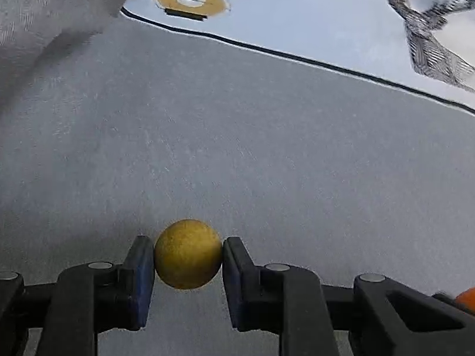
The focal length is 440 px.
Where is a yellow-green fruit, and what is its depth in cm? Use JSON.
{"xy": [187, 253], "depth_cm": 14.4}
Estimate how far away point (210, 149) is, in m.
0.27
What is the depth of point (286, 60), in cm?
33.6
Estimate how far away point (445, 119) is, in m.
0.34
